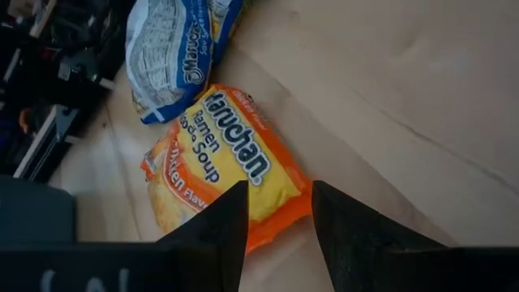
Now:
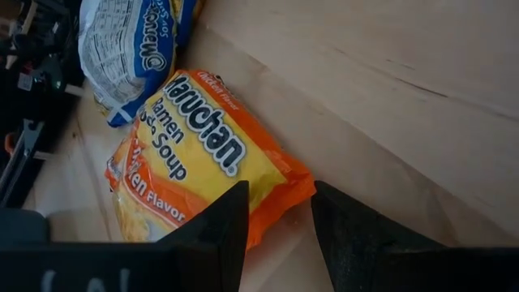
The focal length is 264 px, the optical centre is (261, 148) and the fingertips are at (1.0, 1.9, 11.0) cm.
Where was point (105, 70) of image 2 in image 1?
[150, 78]
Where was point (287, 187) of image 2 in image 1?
[300, 199]
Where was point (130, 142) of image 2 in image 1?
[168, 142]
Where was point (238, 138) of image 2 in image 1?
[265, 155]
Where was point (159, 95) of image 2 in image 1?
[198, 107]
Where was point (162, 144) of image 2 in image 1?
[201, 151]
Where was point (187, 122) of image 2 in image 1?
[223, 136]
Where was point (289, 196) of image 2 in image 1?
[301, 207]
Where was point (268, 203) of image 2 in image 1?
[283, 211]
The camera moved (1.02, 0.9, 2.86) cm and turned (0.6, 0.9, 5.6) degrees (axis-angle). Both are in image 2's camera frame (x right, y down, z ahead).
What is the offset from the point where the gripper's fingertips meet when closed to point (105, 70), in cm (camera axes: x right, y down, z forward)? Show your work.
Same point in image 1: (150, 78)
Lens distortion: small
Without the rotation = (150, 78) rotated by (-0.6, -0.9, -5.6) degrees = (139, 92)
Disparity in x = 139 - 105 = 34 px
Pixels from centre = 139 - 261 = -122 px
Depth = (focal length · move right - pixels from centre · move ahead) / disparity = (264 · 1.02 - (-122) · 2.86) / 34 = (269.28 - (-348.92)) / 34 = 618.2 / 34 = 18.2 cm
Right of the camera = (x - centre x) · depth / focal length = (105 - 261) · 18.2 / 264 = -10.8 cm
Down from the camera = (y - centre y) · depth / focal length = (70 - 148) · 18.2 / 264 = -5.4 cm
From the fingertips = (right, down, depth) - fingertips = (-10.8, -5.4, 18.2) - (1.0, 1.9, 11.0) = (-11.8, -7.3, 7.2) cm
Between the fingers? no
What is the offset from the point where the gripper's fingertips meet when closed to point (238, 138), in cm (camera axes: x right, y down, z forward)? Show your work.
Same point in image 1: (265, 155)
Lens distortion: small
Without the rotation = (265, 155) rotated by (-0.6, -0.9, -5.6) degrees = (262, 158)
Disparity in x = 262 - 238 = 24 px
Pixels from centre = 262 - 261 = 1 px
Depth = (focal length · move right - pixels from centre · move ahead) / disparity = (264 · 1.02 - 1 · 2.86) / 24 = (269.28 - 2.86) / 24 = 266.42 / 24 = 11.1 cm
Right of the camera = (x - centre x) · depth / focal length = (238 - 261) · 11.1 / 264 = -1.0 cm
Down from the camera = (y - centre y) · depth / focal length = (138 - 148) · 11.1 / 264 = -0.4 cm
From the fingertips = (right, down, depth) - fingertips = (-1.0, -0.4, 11.1) - (1.0, 1.9, 11.0) = (-2.0, -2.3, 0.1) cm
Between the fingers? no
